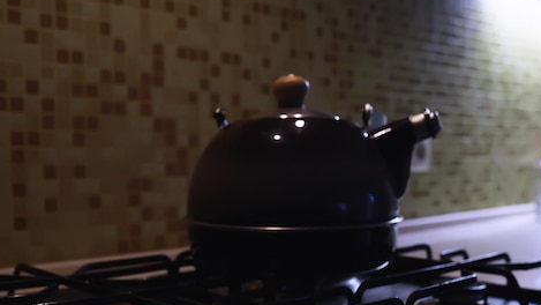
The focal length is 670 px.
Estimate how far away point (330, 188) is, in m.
0.678
